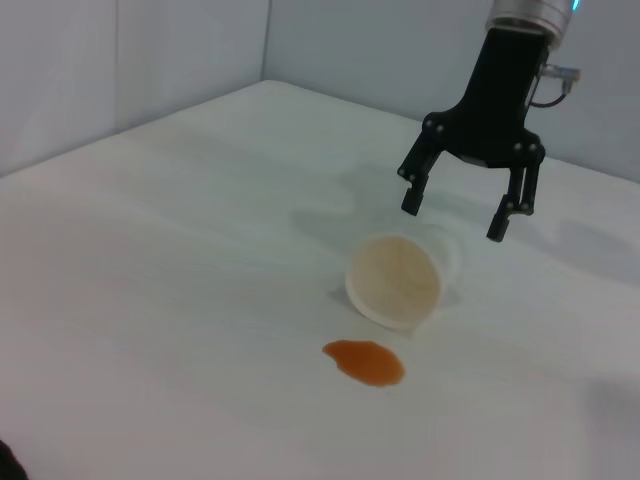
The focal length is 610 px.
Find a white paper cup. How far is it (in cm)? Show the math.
Location: (403, 270)
Edge pixels: (370, 319), (430, 225)
Span in pixels = √((430 - 370)² + (319 - 225)²) = 112 px
True span ≈ 8.3 cm
Distance from the camera = focal length · true span / span in pixels = 610 · 8.3 / 112 = 45.2 cm
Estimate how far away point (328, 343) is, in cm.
40.9
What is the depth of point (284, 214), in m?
0.565
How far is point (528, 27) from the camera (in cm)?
44.4
